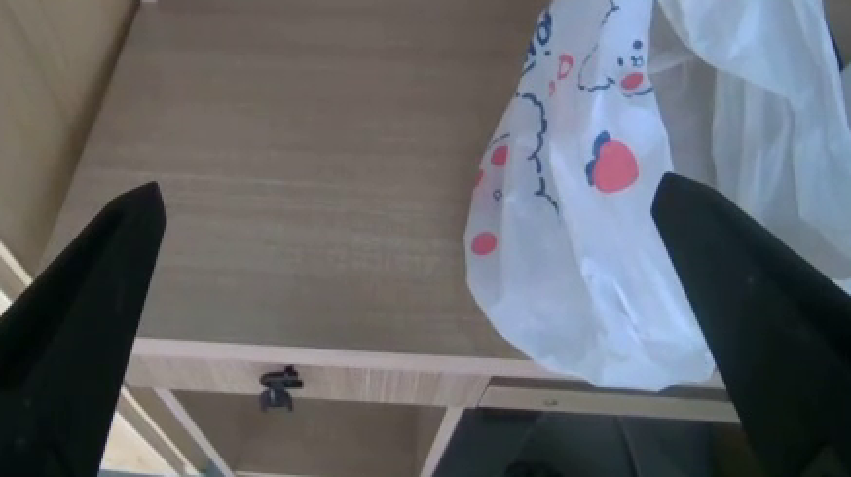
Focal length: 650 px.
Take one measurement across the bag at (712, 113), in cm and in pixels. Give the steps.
True size ≈ 24.1 cm
Endpoints: (478, 178), (839, 79)
Size in pixels = √((839 − 478)² + (178 − 79)²) = 374 px
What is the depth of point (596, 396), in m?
0.511
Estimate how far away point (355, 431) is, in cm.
97.8
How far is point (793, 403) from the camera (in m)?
0.091
